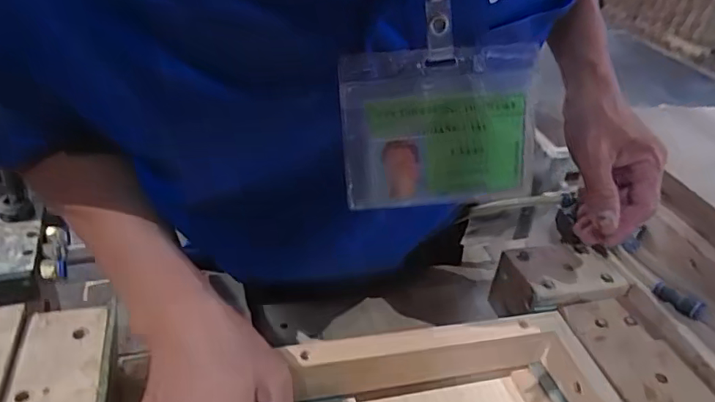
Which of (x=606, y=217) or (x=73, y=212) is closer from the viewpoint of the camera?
(x=73, y=212)

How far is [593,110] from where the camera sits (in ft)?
1.54

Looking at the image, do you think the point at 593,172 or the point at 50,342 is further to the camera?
the point at 593,172

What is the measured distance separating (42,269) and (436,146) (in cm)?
33.0

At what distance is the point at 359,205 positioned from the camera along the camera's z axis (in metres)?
0.30

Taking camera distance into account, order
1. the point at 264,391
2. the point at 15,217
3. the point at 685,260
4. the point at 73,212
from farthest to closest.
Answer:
1. the point at 685,260
2. the point at 15,217
3. the point at 73,212
4. the point at 264,391

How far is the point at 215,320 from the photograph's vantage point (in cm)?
36.5

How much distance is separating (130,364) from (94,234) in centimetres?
14.4

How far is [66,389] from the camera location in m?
0.38

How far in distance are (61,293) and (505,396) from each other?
16.94 inches

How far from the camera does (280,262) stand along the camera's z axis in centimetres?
45.2

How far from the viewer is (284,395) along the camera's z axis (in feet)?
1.22

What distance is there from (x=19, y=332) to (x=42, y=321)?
0.02 m

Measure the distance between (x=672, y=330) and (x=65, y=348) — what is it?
49.3 centimetres

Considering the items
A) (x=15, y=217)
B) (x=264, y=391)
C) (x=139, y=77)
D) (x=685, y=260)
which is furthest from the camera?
(x=685, y=260)

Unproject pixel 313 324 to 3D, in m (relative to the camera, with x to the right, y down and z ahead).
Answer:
(-0.042, 0.120, 0.530)

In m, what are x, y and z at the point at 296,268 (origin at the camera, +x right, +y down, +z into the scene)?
(-0.052, 0.058, 0.465)

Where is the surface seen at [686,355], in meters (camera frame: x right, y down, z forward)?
(0.274, 0.128, 0.456)

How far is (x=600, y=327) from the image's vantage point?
1.570 feet

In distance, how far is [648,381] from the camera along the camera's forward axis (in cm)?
43.7

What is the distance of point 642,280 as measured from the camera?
1.670ft

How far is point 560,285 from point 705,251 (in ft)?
0.46

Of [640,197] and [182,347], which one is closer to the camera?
[182,347]
